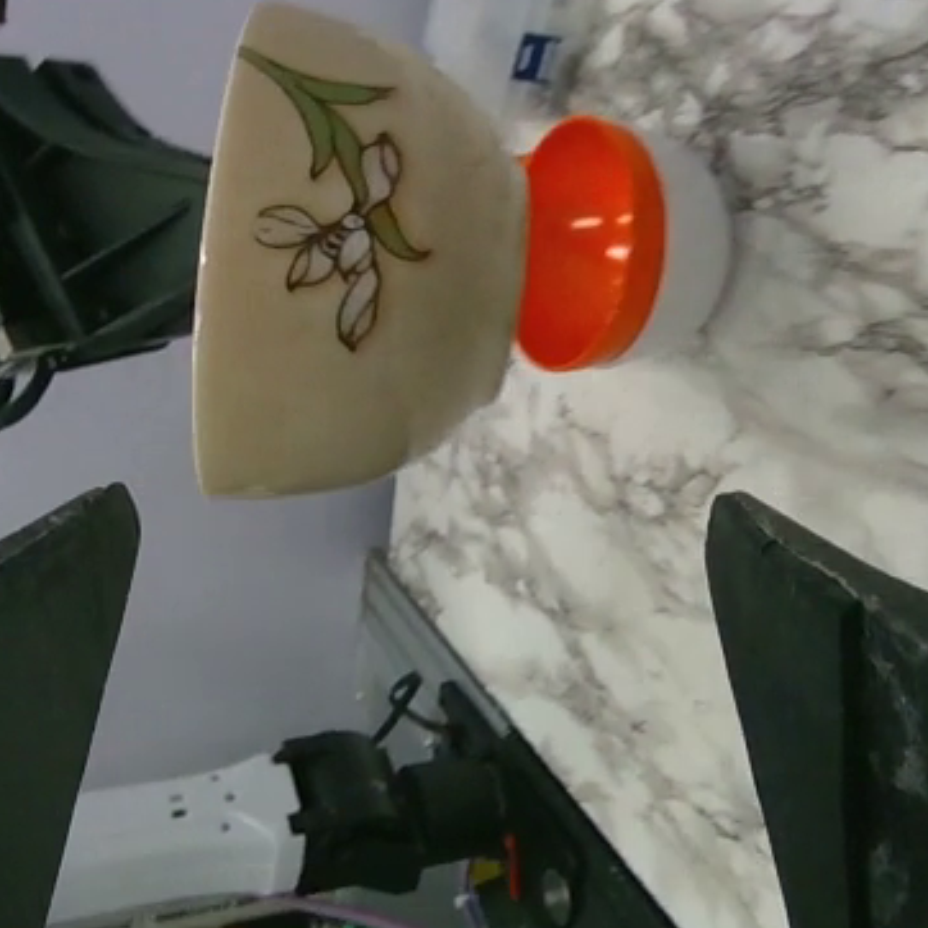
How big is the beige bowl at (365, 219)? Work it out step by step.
Real span ≈ 10.1 cm
Edge pixels: (341, 485), (382, 41)
Span in the image = √((382 − 341)² + (485 − 41)²) = 446 px
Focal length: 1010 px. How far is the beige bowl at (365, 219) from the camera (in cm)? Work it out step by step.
Distance = focal length × real span ÷ span in the image = 1010 × 10.1 ÷ 446 = 22.9 cm
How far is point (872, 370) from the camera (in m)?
0.376
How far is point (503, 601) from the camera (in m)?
0.663
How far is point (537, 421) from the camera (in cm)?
61.9
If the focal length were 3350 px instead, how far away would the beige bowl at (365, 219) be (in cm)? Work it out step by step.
Distance = focal length × real span ÷ span in the image = 3350 × 10.1 ÷ 446 = 75.9 cm
